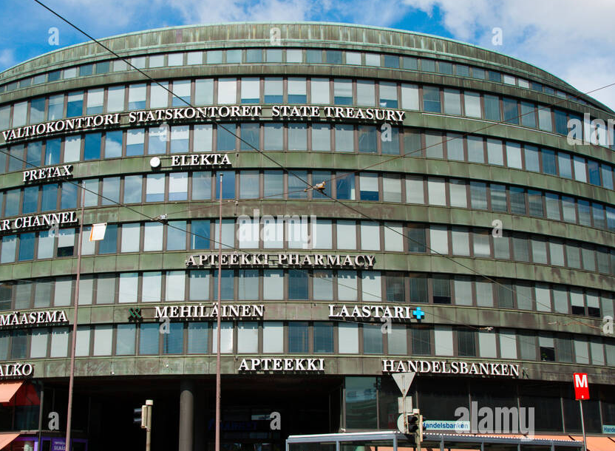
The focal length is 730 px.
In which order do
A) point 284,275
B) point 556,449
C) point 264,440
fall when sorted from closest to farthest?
point 556,449
point 284,275
point 264,440

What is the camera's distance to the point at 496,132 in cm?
4607

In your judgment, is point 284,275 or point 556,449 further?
point 284,275

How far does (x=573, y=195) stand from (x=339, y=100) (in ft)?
53.8

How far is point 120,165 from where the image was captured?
140 feet

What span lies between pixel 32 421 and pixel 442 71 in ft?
109

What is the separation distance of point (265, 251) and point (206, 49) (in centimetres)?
1433

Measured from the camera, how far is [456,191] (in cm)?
4434

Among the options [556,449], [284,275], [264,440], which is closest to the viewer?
[556,449]

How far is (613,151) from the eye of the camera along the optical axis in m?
50.9

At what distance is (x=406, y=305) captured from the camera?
4100 centimetres

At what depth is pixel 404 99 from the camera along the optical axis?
45397 mm

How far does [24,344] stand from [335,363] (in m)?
18.1

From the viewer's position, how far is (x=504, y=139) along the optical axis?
46229 millimetres

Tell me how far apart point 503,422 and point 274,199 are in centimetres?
1845

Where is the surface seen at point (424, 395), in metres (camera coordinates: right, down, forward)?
(6.54, 9.48, 40.53)

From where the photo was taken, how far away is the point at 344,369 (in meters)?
39.6

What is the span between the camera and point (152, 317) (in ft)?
132

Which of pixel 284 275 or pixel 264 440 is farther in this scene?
pixel 264 440

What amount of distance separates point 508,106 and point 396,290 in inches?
589

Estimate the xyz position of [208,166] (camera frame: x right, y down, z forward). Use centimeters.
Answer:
(-570, -338, 4197)

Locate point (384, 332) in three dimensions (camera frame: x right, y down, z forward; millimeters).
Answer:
(4269, 5975, 40647)
